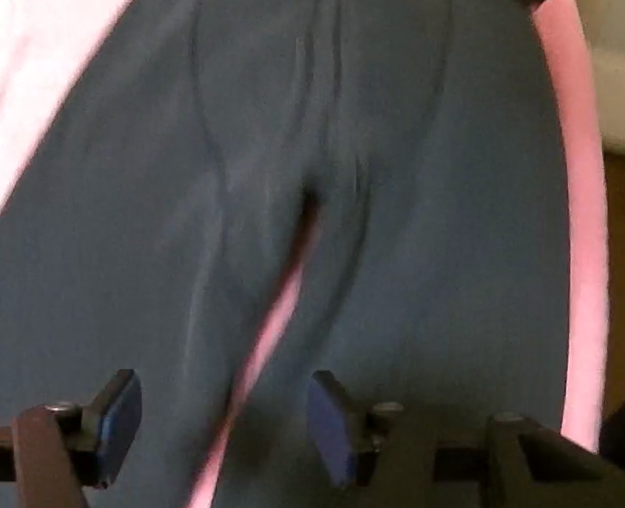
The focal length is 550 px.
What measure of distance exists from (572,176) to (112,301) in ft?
1.04

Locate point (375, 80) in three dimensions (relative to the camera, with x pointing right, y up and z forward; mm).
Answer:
(47, 124, 383)

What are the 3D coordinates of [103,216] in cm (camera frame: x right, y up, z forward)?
(-13.5, 2.5, 34.2)

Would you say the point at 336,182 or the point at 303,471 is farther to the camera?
the point at 336,182

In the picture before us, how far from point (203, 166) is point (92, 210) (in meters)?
0.08

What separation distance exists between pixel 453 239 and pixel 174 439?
7.62 inches

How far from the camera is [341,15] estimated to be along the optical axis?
421 millimetres

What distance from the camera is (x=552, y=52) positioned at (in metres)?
0.41

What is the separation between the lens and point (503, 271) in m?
0.32

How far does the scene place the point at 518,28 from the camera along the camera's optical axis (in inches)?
16.36

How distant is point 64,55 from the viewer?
44.8 cm

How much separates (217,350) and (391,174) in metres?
0.15

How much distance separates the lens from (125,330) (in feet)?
1.00

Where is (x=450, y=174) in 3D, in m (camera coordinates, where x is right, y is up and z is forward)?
(0.088, 0.050, 0.343)

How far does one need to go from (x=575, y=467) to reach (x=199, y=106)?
0.35 m

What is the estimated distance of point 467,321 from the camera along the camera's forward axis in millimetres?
300

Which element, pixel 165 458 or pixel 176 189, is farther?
pixel 176 189

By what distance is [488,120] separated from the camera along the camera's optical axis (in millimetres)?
367

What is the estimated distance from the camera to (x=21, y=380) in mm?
292

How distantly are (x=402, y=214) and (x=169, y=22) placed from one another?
26.5cm
